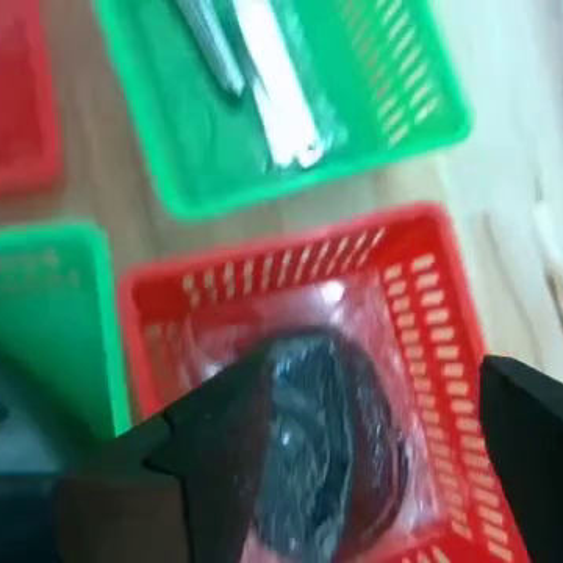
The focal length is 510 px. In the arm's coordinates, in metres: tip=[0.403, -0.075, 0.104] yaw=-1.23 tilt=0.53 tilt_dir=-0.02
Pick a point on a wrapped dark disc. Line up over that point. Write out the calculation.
Wrapped dark disc: pixel (326, 430)
Going straight down, the gripper lands at: (311, 363)
Gap right in the image ≈ 0.005 m
Gap up in the image ≈ -0.024 m
Image right, in the arm's axes = (cos(yaw), sin(yaw)) = (cos(-1.23), sin(-1.23)) = (0.334, -0.942)
Image up, in the arm's axes = (-sin(yaw), cos(yaw)) = (0.942, 0.334)
Move = gap right × image right + gap up × image up = 0.005 × (0.334, -0.942) + (-0.024) × (0.942, 0.334) = (-0.021, -0.013) m
Goal = tip + move = (0.403, -0.075) + (-0.021, -0.013) = (0.382, -0.088) m
Length of the move = √((-0.021)² + (-0.013)²) = 0.025 m
Lined up before moving (within 0.02 m)? 0.025 ≥ 0.02, so no
